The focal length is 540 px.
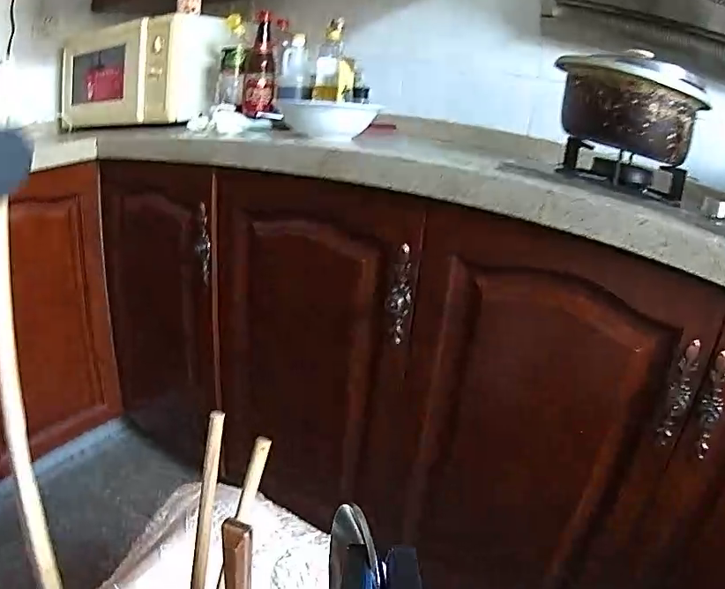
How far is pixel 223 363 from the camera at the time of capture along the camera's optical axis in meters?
1.04

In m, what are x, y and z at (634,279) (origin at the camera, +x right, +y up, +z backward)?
(0.318, 0.032, -0.589)

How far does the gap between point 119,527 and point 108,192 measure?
2.469 ft

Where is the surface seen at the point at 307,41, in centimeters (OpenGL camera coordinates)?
(-12.5, 60.3, -117.5)

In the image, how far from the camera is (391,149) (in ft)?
2.63

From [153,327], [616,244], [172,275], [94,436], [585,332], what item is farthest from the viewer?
[94,436]

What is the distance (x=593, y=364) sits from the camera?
64.3 centimetres

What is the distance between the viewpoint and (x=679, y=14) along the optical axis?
0.85 meters

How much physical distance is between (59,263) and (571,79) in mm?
1065

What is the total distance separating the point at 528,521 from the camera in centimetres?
74.2

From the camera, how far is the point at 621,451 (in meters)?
0.64

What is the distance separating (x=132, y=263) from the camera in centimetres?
112.1

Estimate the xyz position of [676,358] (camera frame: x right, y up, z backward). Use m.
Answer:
(0.377, -0.058, -0.575)

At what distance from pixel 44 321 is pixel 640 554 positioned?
124.4 cm

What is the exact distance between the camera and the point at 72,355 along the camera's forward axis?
116.8 centimetres

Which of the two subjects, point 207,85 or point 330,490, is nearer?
point 330,490

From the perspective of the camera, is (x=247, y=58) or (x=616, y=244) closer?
(x=616, y=244)

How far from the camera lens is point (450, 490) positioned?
814mm

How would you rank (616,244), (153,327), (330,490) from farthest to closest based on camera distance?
(153,327) > (330,490) > (616,244)

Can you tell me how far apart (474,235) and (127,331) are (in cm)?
88.3

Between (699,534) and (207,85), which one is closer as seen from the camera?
(699,534)

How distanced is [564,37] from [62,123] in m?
1.38

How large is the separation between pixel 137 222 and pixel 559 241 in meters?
0.84
